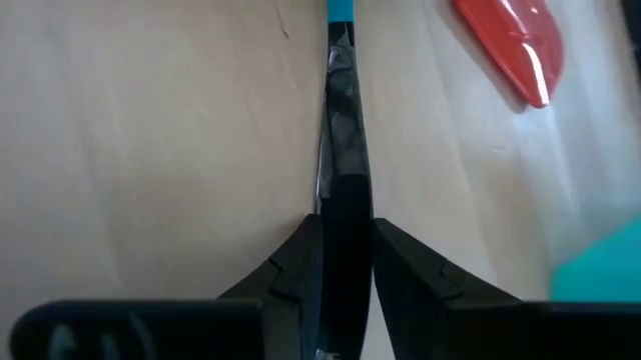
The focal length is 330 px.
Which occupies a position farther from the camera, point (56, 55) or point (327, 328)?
point (327, 328)

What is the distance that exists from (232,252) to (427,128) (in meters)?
0.086

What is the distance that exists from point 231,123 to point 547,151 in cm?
16.6

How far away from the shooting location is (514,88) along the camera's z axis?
0.159 metres

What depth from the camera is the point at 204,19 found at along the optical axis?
0.087m

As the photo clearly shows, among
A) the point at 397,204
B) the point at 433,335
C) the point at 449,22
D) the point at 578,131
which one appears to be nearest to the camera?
the point at 433,335

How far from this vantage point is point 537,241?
0.161 meters

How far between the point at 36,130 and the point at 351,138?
0.251ft

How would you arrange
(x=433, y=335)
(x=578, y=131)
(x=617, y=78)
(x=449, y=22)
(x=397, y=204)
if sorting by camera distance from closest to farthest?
(x=433, y=335)
(x=397, y=204)
(x=449, y=22)
(x=578, y=131)
(x=617, y=78)

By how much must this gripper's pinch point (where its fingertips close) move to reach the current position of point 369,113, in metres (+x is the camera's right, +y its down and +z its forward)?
(0.007, -0.041, 0.003)

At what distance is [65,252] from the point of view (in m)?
0.070

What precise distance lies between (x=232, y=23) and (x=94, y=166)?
5.2 cm

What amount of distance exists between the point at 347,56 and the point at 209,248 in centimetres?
7.1

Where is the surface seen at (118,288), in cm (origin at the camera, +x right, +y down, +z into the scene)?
(-4.6, 2.5, 7.4)

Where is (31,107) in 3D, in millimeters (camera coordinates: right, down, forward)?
(-61, -15, 68)

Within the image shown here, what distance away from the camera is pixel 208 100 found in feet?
0.283

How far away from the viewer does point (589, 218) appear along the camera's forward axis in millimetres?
190

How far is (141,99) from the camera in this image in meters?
0.078

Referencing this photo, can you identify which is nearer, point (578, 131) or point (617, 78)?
point (578, 131)

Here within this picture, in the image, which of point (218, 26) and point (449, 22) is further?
point (449, 22)

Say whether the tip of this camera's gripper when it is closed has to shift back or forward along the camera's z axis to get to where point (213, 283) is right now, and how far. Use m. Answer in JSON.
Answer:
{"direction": "back", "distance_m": 0.025}

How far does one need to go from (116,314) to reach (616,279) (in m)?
0.191

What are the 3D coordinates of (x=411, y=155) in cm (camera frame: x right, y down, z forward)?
(3.4, -0.9, 12.2)

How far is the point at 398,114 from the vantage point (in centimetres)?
11.9

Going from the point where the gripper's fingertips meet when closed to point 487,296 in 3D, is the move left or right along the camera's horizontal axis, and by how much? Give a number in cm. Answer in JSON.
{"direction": "right", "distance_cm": 2.1}

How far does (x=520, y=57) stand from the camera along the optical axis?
0.516 ft

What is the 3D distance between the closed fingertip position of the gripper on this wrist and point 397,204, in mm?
21
